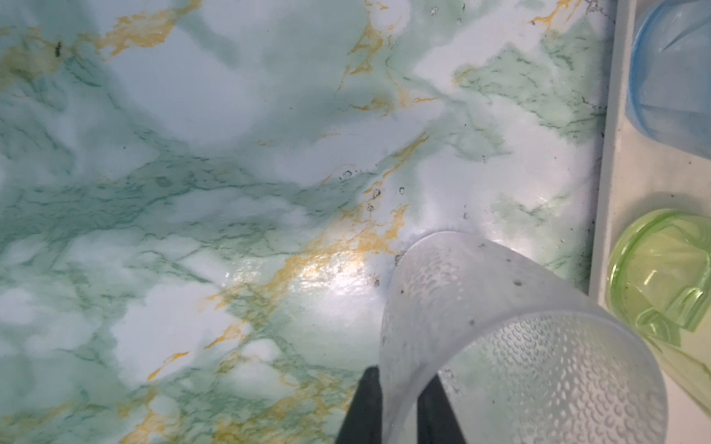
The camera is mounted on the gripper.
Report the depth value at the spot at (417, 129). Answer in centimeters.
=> 14.8 centimeters
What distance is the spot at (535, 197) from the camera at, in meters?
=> 0.159 meters
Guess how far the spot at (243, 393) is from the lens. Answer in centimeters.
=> 18.0 centimeters
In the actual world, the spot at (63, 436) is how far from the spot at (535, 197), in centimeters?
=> 21.7 centimeters
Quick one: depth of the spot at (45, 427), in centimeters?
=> 17.9 centimeters
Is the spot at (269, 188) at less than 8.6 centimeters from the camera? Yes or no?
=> No
